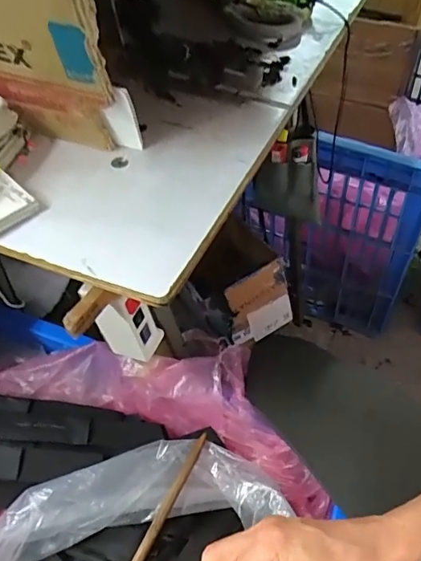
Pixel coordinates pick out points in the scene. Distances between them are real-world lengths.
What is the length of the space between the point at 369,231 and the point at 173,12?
0.500 m

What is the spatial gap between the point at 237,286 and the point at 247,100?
0.388m

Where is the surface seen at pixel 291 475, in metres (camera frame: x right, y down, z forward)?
(0.106, 0.258, 0.574)

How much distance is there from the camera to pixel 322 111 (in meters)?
1.325

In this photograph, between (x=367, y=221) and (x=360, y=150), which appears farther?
(x=367, y=221)

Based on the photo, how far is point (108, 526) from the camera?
1.664ft

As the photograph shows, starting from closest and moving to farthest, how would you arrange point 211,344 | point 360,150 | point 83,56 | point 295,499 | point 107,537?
point 83,56 < point 107,537 < point 295,499 < point 211,344 < point 360,150

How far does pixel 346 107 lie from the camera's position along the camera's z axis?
1.280m

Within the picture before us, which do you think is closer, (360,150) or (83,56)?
(83,56)

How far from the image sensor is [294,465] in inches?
22.48

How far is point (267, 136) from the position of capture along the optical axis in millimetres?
505

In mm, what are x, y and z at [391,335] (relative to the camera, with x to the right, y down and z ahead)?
(460, 145, 1126)

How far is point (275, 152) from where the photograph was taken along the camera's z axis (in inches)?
30.71

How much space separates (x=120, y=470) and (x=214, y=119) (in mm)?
386

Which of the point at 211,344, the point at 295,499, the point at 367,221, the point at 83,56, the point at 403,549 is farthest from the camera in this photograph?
the point at 367,221

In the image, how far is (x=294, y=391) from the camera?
559 mm

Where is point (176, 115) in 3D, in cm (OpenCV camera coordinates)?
(-2.6, -15.5, 53.3)

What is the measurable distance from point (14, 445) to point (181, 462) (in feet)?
0.623

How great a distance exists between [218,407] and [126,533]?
183 mm

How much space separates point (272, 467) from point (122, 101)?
17.17 inches

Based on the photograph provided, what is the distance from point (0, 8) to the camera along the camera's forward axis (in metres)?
0.432

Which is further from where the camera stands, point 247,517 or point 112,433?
point 112,433

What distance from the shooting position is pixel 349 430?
0.505 meters
